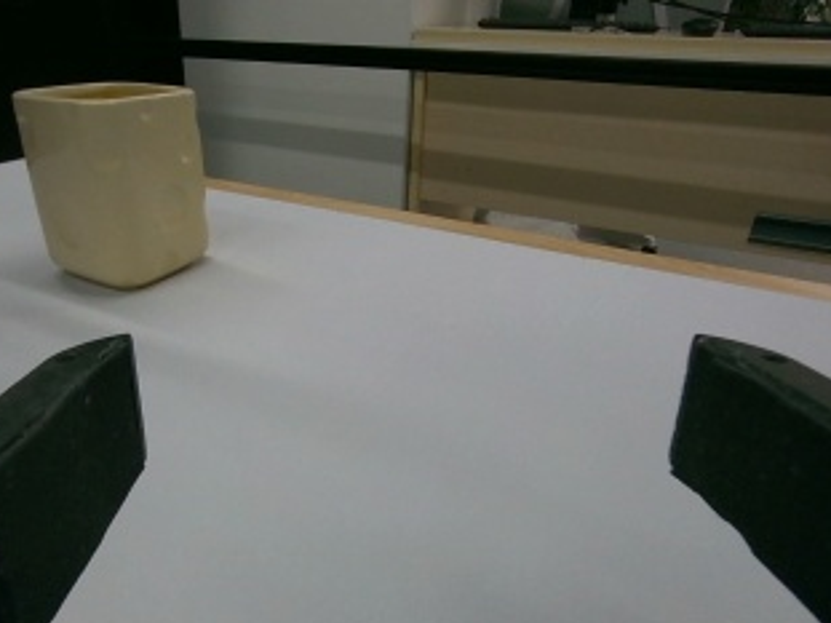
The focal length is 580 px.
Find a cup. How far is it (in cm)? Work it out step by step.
Location: (108, 132)
Endpoints: (36, 192), (201, 176)
Apparent span = √((201 − 36)² + (192 − 176)²) = 166 px
Physical span ≈ 9.5 cm
Distance from the camera = focal length × physical span / apparent span = 580 × 9.5 / 166 = 33.2 cm
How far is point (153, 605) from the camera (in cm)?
16.5
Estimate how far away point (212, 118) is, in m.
1.809
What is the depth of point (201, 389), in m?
0.261
